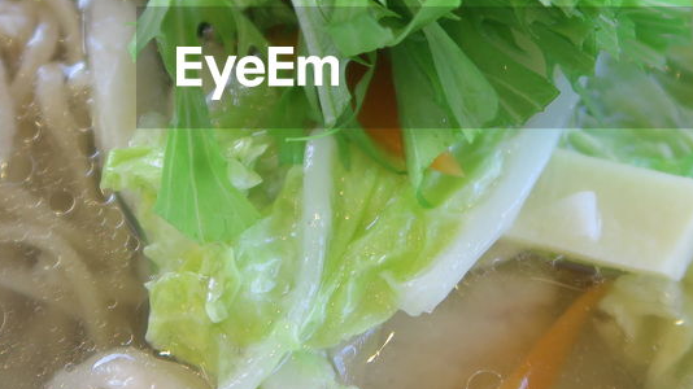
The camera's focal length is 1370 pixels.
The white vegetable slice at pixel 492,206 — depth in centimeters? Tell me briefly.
Somewhere near 19.6 cm.
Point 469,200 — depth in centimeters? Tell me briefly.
Somewhere near 19.6 cm.
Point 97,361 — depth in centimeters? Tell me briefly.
Somewhere near 20.3 cm.
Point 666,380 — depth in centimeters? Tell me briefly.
Somewhere near 20.6 cm.
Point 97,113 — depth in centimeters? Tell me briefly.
Somewhere near 22.0 cm.
